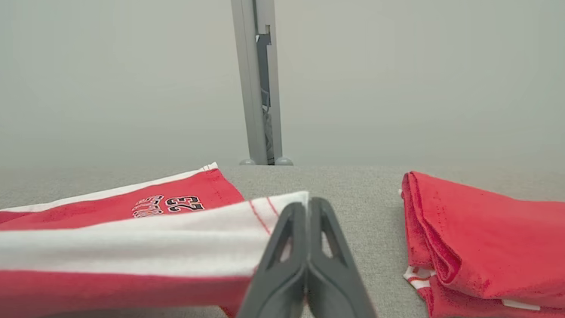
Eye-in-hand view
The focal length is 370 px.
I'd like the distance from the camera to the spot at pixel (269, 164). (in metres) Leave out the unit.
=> 0.811
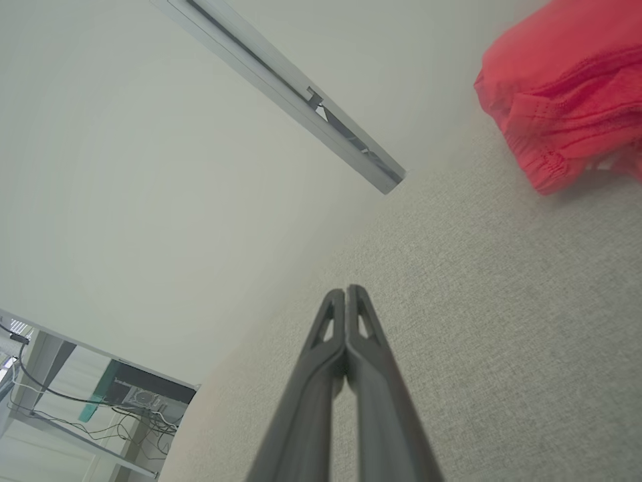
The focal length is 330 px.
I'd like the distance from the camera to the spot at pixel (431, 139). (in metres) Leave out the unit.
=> 0.684
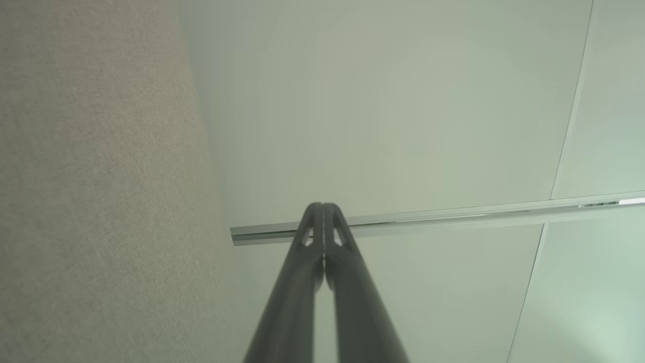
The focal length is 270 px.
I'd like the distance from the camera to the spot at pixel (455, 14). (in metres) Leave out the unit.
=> 0.643
